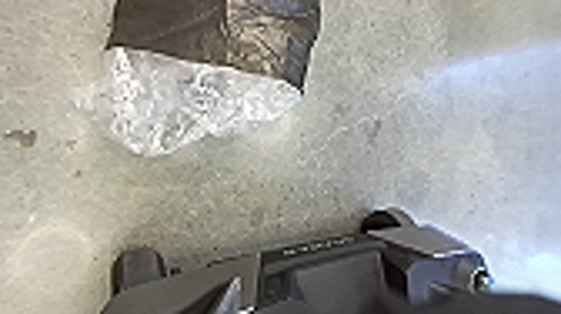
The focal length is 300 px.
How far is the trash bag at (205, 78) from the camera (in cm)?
43.7
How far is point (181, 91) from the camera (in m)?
0.436
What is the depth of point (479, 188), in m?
1.098
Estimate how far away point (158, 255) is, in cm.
50.5
